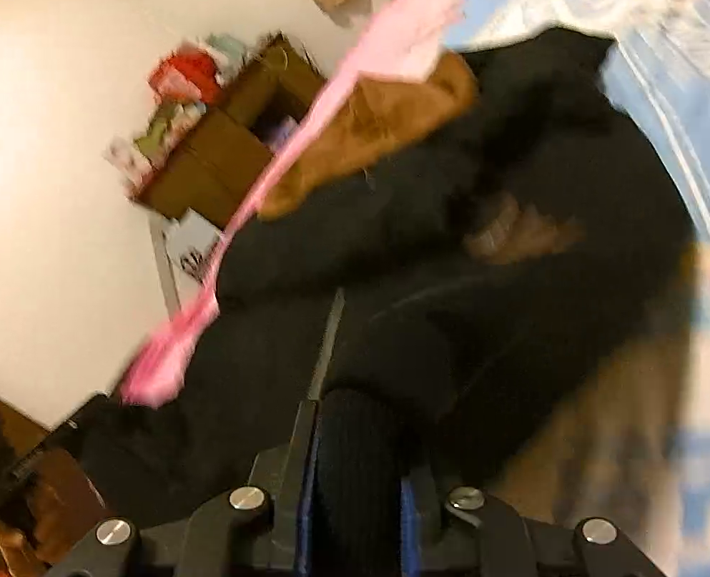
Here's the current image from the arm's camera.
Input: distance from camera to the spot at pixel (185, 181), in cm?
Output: 180.7 centimeters
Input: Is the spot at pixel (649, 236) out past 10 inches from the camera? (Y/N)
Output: N
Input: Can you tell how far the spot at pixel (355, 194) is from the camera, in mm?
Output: 353 millimeters
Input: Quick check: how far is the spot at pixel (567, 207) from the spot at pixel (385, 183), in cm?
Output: 15.1 centimeters
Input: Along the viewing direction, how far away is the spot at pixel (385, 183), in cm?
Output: 33.1 centimeters
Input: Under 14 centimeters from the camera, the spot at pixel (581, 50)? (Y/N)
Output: N
